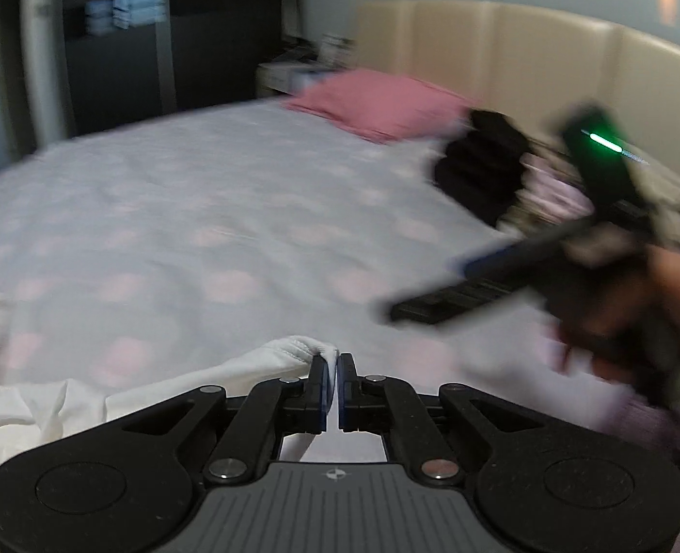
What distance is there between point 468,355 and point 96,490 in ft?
1.269

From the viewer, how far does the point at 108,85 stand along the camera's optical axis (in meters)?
1.527

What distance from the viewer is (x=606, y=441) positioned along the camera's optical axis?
0.057 metres

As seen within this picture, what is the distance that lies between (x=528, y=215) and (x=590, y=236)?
1.284 feet

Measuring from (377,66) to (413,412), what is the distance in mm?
1651

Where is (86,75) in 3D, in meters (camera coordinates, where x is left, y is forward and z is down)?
(1.466, 1.420, -1.153)

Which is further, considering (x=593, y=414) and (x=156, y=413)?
(x=593, y=414)

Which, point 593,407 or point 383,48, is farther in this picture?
point 383,48

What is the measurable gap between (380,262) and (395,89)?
80.0 centimetres

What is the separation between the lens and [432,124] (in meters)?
1.013

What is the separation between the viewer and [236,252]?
1.689 feet

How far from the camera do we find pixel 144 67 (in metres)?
1.586

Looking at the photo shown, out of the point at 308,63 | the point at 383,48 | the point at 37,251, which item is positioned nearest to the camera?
the point at 37,251

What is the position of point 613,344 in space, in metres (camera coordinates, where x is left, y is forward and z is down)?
(-0.142, 0.142, 0.036)

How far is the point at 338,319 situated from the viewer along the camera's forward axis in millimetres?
416

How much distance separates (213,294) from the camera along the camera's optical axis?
0.439m

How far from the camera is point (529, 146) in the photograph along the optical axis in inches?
22.31

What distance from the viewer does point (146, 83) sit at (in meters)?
1.646

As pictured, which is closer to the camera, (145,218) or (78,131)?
(145,218)

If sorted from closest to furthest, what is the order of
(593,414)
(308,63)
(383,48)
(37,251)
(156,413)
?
(156,413)
(593,414)
(37,251)
(383,48)
(308,63)

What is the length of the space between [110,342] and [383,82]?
3.684 ft

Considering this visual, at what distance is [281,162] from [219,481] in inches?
32.96

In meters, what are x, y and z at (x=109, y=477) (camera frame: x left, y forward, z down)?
(0.044, 0.049, 0.039)
